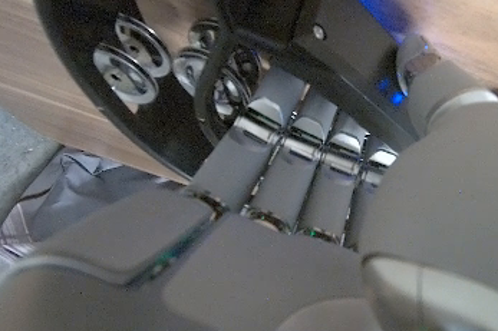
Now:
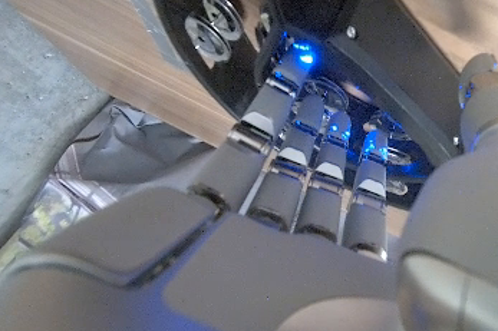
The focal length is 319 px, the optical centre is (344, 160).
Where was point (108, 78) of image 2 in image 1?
[55, 124]
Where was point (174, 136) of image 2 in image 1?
[137, 179]
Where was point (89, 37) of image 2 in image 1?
[26, 81]
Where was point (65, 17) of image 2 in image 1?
out of view
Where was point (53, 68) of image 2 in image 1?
out of view
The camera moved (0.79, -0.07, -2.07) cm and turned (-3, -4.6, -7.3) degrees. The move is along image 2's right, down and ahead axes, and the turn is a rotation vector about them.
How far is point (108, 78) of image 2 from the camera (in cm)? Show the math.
Same point in image 1: (55, 124)
Lens distortion: small, but non-square pixels can throw off triangulation
Estimated depth ~ 45.7 cm
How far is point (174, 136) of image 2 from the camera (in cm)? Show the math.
Same point in image 1: (137, 179)
Lens distortion: small
With the camera's turn undone = (137, 179) rotated by (3, 4.6, 7.3) degrees = (172, 138)
Parallax in x = 172 - 174 = -2 px, too small to triangulate
Estimated depth ~ 56.1 cm
